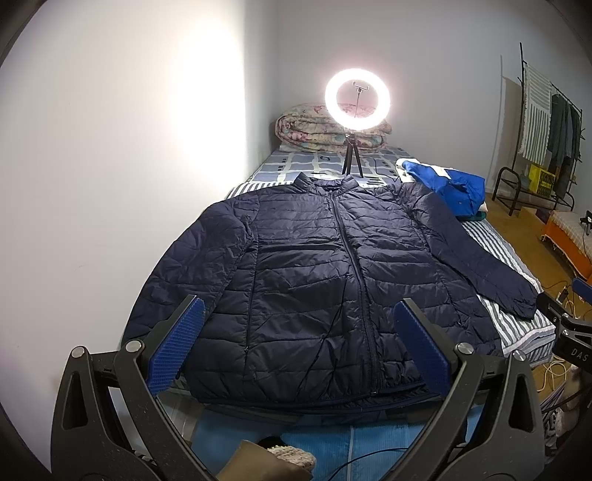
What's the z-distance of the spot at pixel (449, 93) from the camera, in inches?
about 58 inches
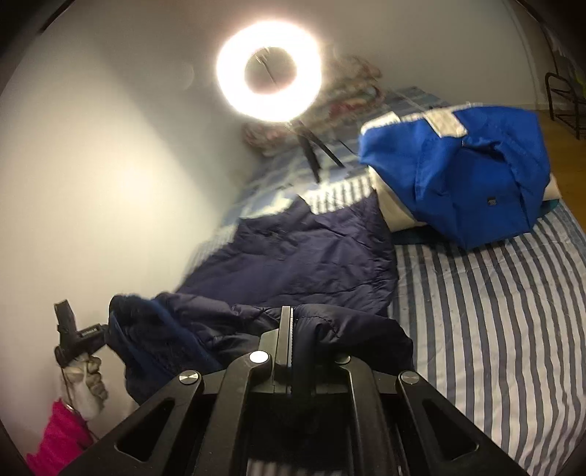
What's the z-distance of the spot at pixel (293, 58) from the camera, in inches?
about 18 inches
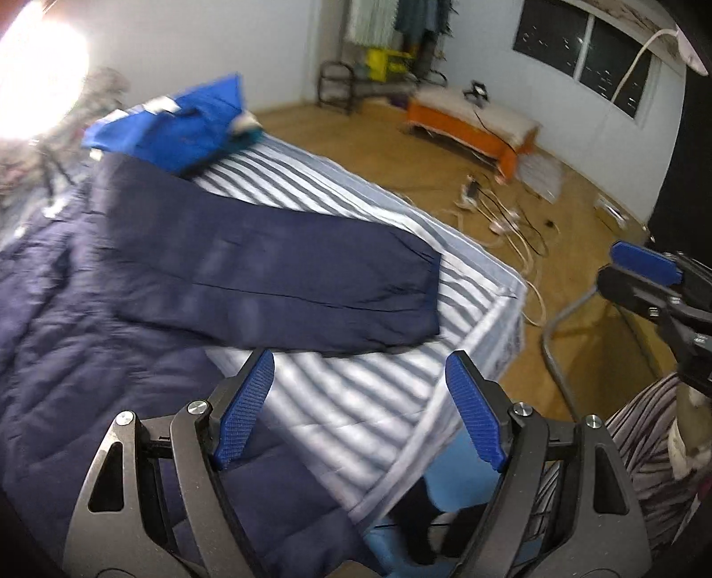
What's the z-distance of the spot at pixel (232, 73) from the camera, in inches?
about 52 inches
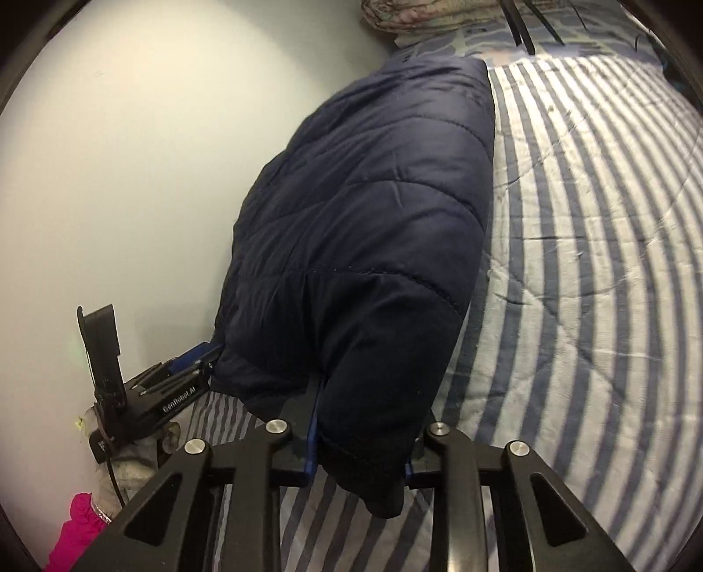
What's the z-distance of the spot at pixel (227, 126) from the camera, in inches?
about 16 inches
